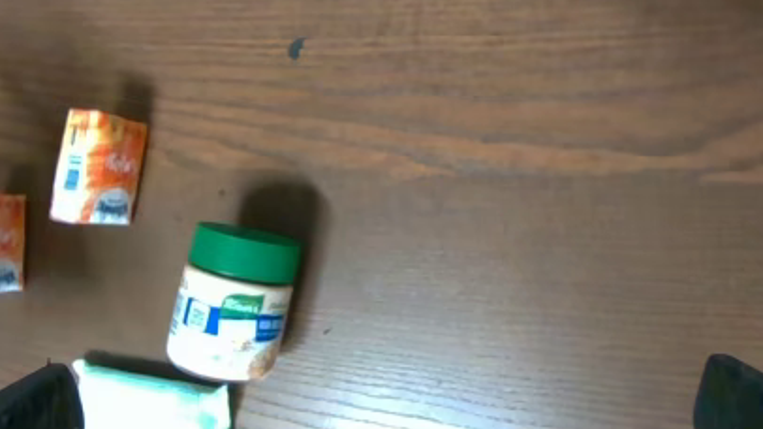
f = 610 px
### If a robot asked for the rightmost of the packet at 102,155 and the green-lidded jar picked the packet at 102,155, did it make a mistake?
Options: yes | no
yes

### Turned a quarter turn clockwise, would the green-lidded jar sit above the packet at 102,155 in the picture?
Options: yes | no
no

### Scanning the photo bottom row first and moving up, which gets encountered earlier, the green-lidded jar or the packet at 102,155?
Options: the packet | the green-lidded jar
the green-lidded jar

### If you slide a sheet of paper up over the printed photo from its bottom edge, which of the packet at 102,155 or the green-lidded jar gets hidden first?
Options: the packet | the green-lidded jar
the green-lidded jar

